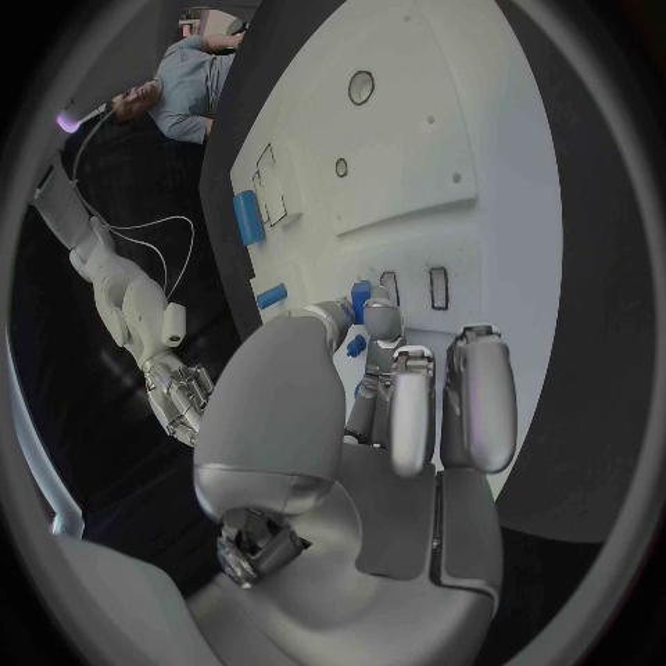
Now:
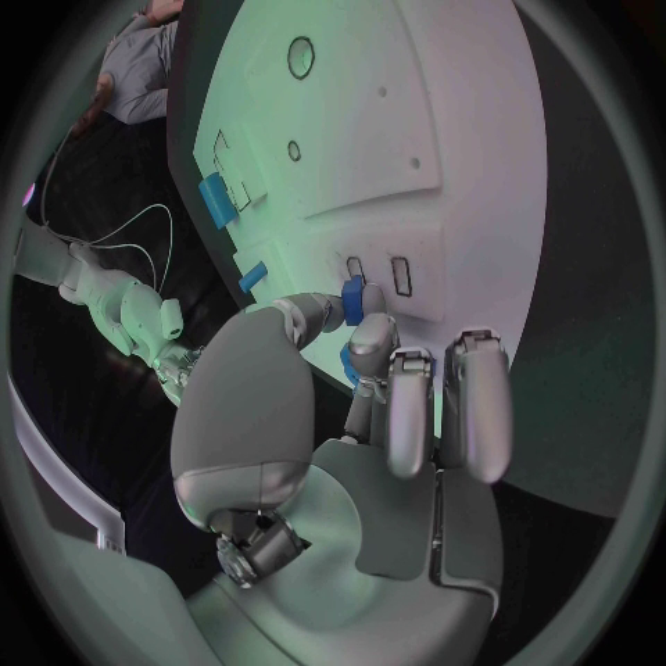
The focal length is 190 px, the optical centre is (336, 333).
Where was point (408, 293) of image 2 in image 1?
[444, 306]
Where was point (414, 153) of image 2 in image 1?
[456, 169]
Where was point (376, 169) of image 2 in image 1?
[421, 183]
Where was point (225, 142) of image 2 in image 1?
[272, 155]
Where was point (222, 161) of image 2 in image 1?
[263, 176]
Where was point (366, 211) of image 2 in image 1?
[406, 226]
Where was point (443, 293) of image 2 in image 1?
[478, 304]
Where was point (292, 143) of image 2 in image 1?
[340, 160]
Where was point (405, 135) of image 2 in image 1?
[448, 155]
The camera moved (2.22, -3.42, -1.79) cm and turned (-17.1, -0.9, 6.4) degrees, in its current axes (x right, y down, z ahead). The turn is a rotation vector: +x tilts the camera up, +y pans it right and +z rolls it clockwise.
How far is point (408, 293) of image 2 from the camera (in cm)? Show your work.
In image 1: (444, 306)
Lens distortion: too large to triangulate
Estimated depth ≈ 12.2 cm
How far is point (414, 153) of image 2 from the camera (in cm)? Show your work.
In image 1: (456, 169)
Lens distortion: too large to triangulate
Estimated depth ≈ 7.1 cm
